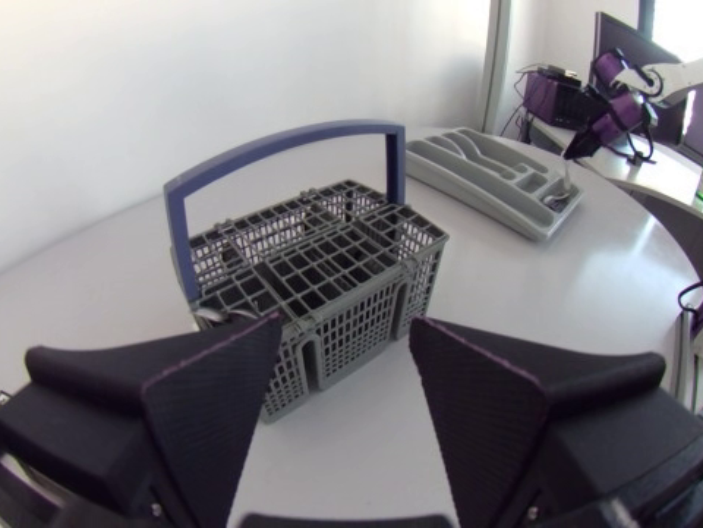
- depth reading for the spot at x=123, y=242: 18 in
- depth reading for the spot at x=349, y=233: 12 in
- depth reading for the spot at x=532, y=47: 57 in
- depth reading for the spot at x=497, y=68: 32 in
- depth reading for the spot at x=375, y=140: 33 in
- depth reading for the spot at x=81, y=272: 16 in
